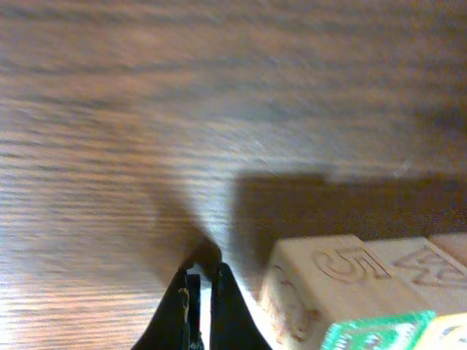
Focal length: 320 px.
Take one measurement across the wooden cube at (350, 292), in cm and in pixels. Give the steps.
True span ~ 4.2 cm
Opposite edges: (262, 292), (413, 292)
Apparent span = 413 - 262 = 151 px
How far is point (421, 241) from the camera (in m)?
0.11
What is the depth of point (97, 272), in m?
0.09
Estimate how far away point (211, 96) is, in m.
0.07
